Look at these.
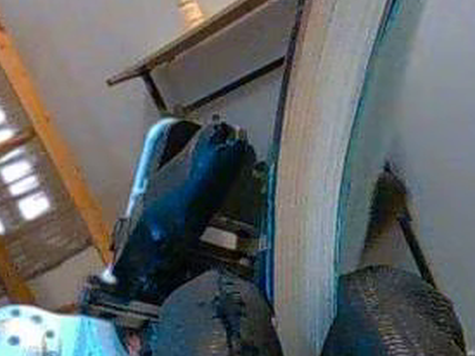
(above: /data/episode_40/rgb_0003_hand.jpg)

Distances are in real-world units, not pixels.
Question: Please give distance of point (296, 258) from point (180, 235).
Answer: Going straight from point (296, 258) to point (180, 235) covers 15.2 cm.

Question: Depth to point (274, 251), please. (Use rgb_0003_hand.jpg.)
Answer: In camera coordinates, point (274, 251) has a depth of 7.9 cm.

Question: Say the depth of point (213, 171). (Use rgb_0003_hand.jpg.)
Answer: The z-distance from the camera to point (213, 171) is 21.2 cm.

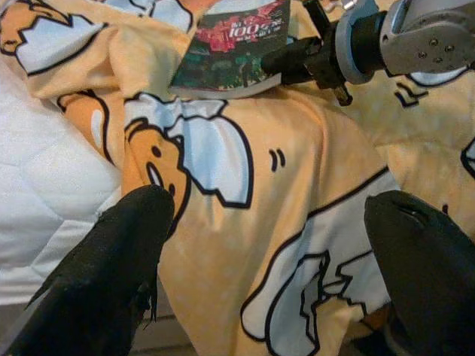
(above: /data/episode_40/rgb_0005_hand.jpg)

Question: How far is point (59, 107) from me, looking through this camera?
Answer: The camera sees point (59, 107) at a depth of 40.2 cm.

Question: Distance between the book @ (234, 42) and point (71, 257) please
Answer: As the crow flies, the book @ (234, 42) to point (71, 257) is 41.6 cm.

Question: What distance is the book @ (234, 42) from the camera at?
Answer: Relative to the camera, the book @ (234, 42) sits at a depth of 42.4 cm.

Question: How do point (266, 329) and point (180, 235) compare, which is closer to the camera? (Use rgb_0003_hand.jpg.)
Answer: Weighing point (266, 329) against point (180, 235) for camera distance, the nearer is point (266, 329).

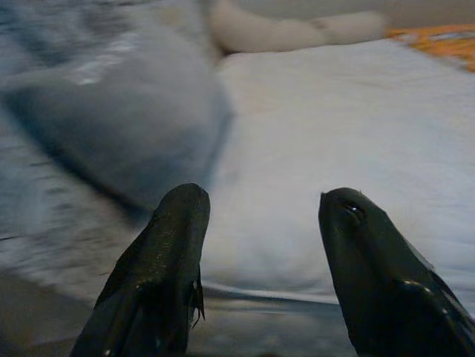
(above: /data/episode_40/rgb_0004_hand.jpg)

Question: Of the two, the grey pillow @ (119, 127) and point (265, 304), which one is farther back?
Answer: Of the grey pillow @ (119, 127) and point (265, 304), the one sitting further away is point (265, 304).

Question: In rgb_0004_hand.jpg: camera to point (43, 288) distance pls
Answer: Relative to the camera, point (43, 288) sits at a depth of 27.4 cm.

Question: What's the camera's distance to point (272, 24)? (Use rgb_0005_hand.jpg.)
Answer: Seen from the camera, point (272, 24) lies at a depth of 42.8 cm.

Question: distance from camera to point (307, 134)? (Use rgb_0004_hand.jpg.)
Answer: Point (307, 134) lies at roughly 57.5 cm from the camera.

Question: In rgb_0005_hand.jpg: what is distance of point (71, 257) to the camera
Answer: Looking through the camera, point (71, 257) is about 6.4 cm away.

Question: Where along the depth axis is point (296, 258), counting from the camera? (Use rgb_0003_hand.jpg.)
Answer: From the lens, point (296, 258) is about 7.7 cm away.

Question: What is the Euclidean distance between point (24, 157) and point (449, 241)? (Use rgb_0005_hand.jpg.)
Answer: The Euclidean distance from point (24, 157) to point (449, 241) measures 43.6 cm.

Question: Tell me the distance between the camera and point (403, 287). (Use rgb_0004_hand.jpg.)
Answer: Point (403, 287) sits 5.9 cm from the camera.

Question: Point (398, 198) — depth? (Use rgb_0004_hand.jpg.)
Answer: The estimated depth of point (398, 198) from the camera is 41.2 cm.

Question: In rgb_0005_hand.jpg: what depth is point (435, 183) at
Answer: Seen from the camera, point (435, 183) lies at a depth of 33.1 cm.

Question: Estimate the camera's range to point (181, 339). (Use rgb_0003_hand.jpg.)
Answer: Point (181, 339) is at a depth of 7.3 cm.

